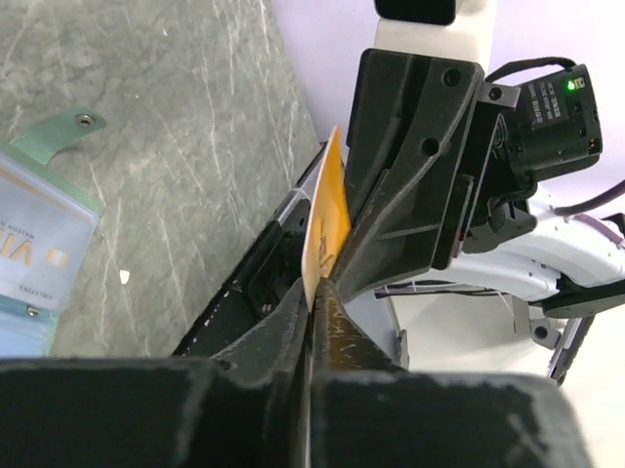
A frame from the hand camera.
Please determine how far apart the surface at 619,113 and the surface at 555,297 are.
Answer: 30.0 centimetres
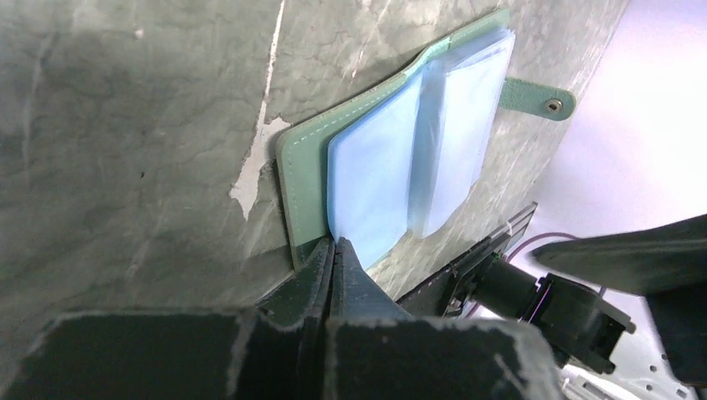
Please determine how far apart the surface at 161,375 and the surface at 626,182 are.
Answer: 70.5 centimetres
